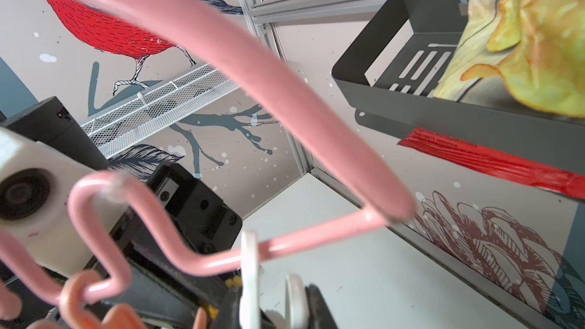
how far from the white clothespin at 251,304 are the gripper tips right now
2.8 cm
